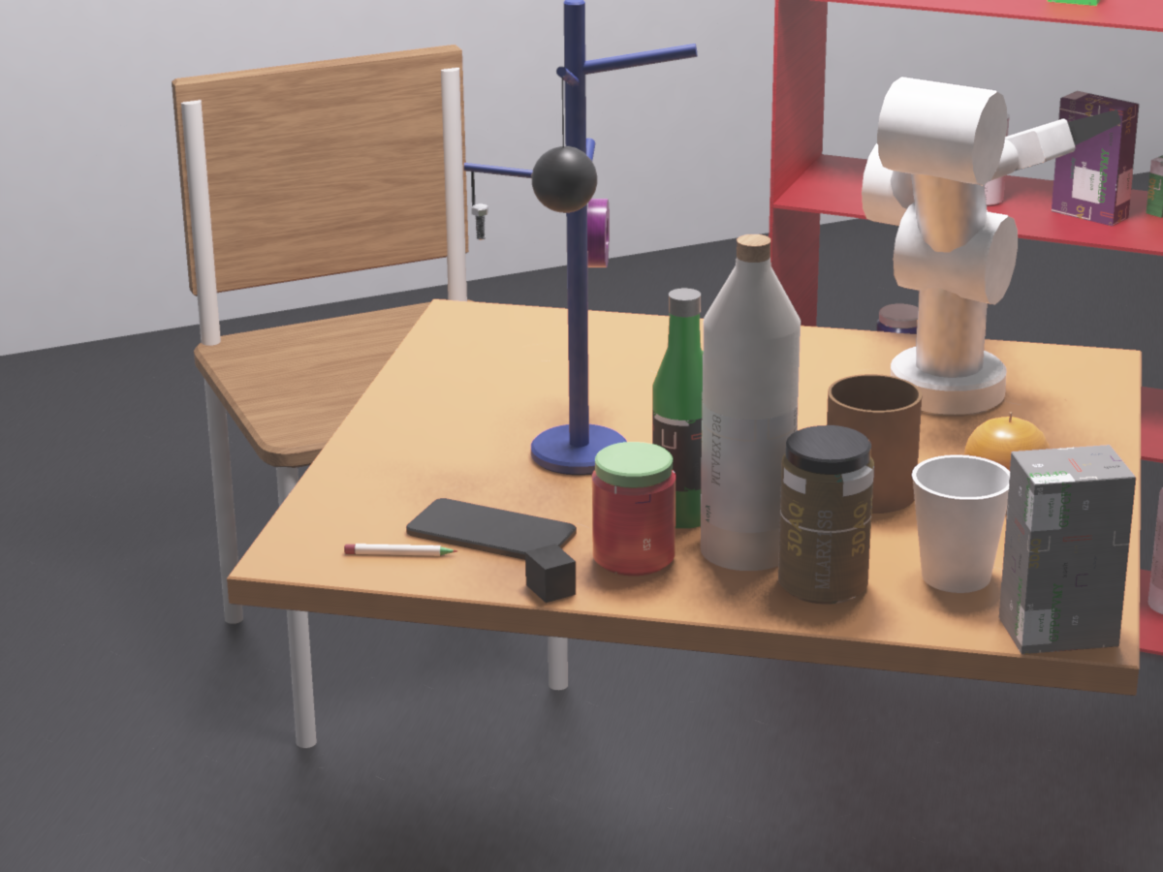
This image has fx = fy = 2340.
Depth of the block at pixel (550, 573) from the viewer?
Approx. 2.12 metres
the depth at the box at pixel (1066, 548)?
Approx. 2.00 metres
Let me check the distance from the block at pixel (550, 573) to the phone at pixel (487, 528).
Approx. 0.15 metres
Work out how far the phone at pixel (487, 528) is from the camera's viewpoint.
Approx. 2.24 metres
Say the depth of pixel (858, 586).
Approx. 2.12 metres
dist the box at pixel (1066, 548) to the bottle at pixel (681, 403)?
Approx. 0.40 metres
How much distance separates the camera from the bottle at pixel (681, 403)?
Approx. 2.20 metres
